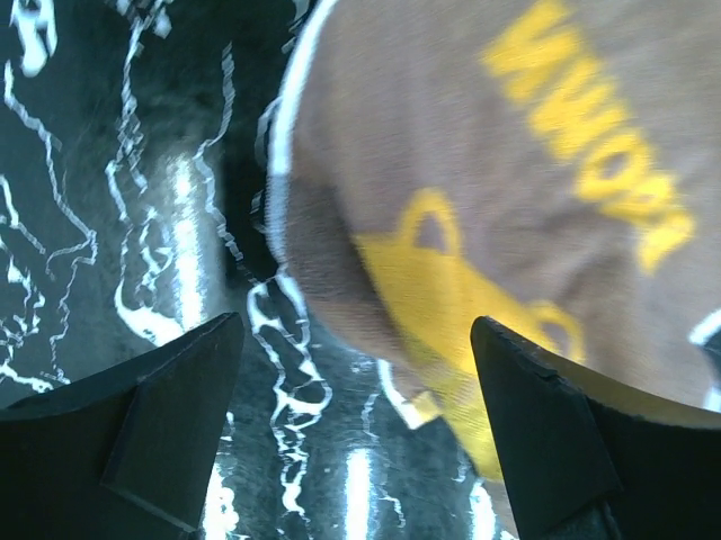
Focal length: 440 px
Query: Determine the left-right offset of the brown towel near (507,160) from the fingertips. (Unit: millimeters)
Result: Right by 64 millimeters
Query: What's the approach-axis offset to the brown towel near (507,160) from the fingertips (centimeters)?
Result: Around 7.9 centimeters
